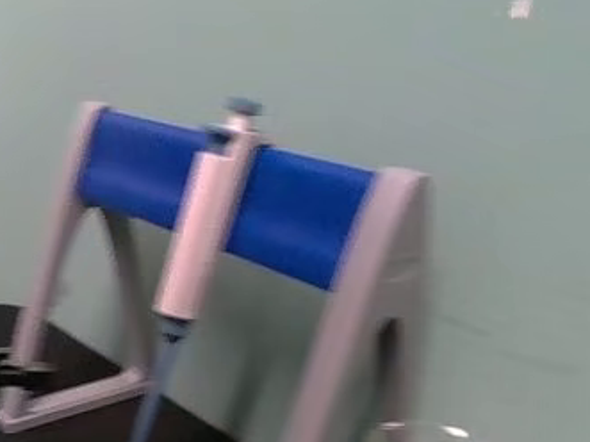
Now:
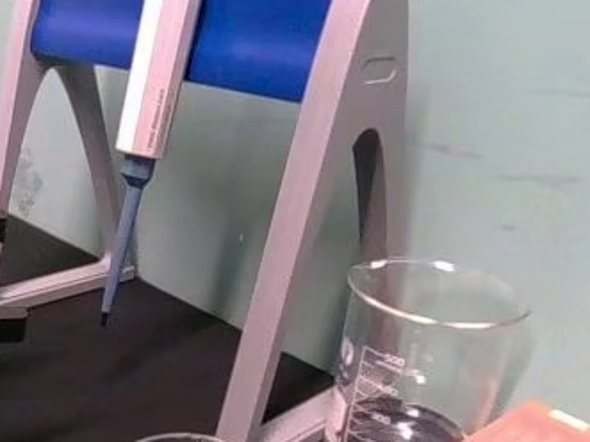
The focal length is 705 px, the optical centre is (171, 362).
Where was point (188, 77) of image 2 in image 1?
[227, 249]
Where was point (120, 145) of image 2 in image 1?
[159, 304]
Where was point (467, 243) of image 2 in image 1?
[475, 408]
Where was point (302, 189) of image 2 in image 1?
[328, 371]
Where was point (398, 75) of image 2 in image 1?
[418, 272]
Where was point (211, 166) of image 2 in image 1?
[235, 301]
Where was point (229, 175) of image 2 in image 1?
[252, 312]
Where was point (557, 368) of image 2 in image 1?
out of view
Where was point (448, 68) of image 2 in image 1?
[461, 253]
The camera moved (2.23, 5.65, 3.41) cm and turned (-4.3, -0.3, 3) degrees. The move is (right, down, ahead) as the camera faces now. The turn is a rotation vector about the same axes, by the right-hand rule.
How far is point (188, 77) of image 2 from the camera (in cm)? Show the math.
In image 1: (227, 249)
Lens distortion: small
Corrected for the turn = (227, 249) rotated by (4.3, 0.3, -3) degrees = (224, 191)
Shift in y = 191 - 77 = 114 px
Pixels from centre = 191 - 362 = -171 px
Depth = (focal length * move down - pixels from centre * move ahead) / shift = (705 * 5.65 - (-171) * 3.41) / 114 = (3983.25 - (-583.11)) / 114 = 4566.36 / 114 = 40.1 cm
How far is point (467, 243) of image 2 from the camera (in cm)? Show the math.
In image 1: (475, 408)
Lens distortion: small
Corrected for the turn = (475, 408) rotated by (4.3, 0.3, -3) degrees = (480, 339)
Shift in y = 339 - 243 = 96 px
Pixels from centre = 339 - 362 = -23 px
Depth = (focal length * move down - pixels from centre * move ahead) / shift = (705 * 5.65 - (-23) * 3.41) / 96 = (3983.25 - (-78.43)) / 96 = 4061.68 / 96 = 42.3 cm
